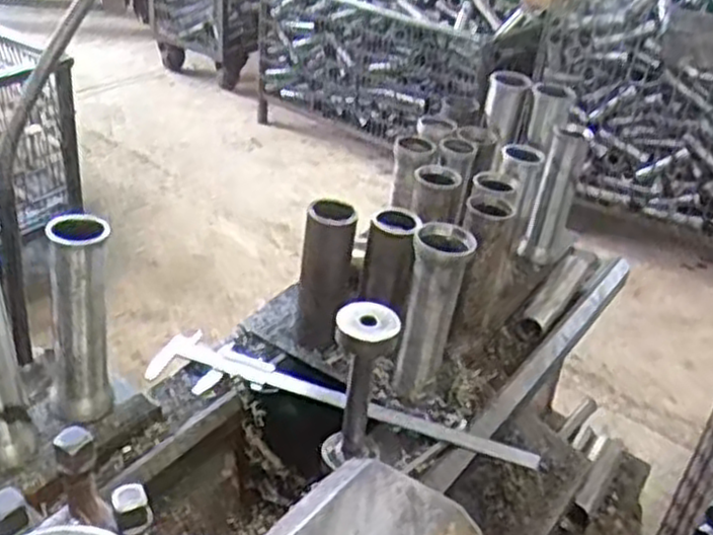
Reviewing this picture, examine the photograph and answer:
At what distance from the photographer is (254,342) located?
0.884 metres

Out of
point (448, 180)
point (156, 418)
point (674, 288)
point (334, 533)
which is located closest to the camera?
point (334, 533)

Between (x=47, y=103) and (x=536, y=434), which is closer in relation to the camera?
(x=536, y=434)

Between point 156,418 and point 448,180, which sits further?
point 448,180

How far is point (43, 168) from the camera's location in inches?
88.68

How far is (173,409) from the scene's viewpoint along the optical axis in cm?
80.8

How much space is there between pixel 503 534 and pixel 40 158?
72.81 inches

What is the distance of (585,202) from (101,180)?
1.632m

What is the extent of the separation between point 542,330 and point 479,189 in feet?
0.664

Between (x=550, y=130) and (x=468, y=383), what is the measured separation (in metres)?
0.371

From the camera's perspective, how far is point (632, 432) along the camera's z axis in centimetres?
206.4

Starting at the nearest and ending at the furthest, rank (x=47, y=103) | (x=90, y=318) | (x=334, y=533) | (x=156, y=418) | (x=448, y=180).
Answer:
(x=334, y=533) < (x=90, y=318) < (x=156, y=418) < (x=448, y=180) < (x=47, y=103)

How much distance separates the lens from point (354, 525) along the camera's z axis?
1.819 ft

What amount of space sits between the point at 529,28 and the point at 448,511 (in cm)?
222.0

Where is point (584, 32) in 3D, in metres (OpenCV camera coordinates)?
(0.652, -0.670, 2.344)

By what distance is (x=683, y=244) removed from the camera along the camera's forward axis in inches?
105.19

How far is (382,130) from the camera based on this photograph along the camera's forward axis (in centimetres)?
286.1

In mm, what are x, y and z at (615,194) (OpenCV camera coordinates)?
(822, -233, 2614)

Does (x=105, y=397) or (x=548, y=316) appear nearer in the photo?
(x=105, y=397)

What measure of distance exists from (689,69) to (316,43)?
123.2 centimetres

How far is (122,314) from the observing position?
2.197 metres

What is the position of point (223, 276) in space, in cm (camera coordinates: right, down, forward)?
(-38.9, 2.5, 235.6)

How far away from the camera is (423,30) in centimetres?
249.7
